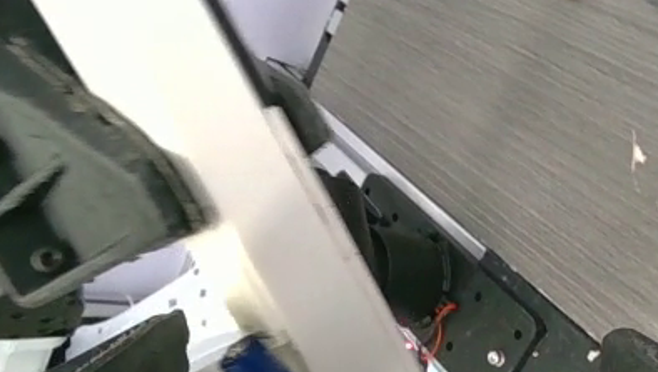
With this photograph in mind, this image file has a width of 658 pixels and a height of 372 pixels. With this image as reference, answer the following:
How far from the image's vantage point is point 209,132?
0.13m

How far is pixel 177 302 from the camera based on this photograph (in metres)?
0.45

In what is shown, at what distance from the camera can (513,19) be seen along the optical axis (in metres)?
0.48

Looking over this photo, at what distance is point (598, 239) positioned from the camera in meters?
0.40

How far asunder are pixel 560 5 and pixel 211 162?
0.38m

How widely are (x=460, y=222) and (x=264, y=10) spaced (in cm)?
31.3

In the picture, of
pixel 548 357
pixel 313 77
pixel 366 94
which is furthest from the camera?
pixel 313 77

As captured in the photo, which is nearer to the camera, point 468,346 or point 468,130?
point 468,346

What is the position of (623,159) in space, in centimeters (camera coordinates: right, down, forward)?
(16.8, -1.6, 39.9)

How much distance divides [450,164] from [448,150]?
1.0cm

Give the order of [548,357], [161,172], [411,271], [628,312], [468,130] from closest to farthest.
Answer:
[161,172], [628,312], [548,357], [411,271], [468,130]

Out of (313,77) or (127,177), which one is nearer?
(127,177)

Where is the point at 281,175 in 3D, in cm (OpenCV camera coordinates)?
(-0.9, -0.2, 13.7)

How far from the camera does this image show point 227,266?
145 millimetres

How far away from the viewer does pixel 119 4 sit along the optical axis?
129 millimetres

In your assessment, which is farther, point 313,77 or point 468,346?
point 313,77

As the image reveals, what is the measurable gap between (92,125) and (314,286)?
51 millimetres

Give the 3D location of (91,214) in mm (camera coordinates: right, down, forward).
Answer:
(-53, 7, 168)

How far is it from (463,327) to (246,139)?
0.35m

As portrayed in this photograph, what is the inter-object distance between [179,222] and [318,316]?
0.03 m

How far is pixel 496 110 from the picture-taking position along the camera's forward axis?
1.583 ft

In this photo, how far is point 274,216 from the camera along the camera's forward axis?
0.14 metres

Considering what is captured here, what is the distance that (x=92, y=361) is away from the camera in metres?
0.12
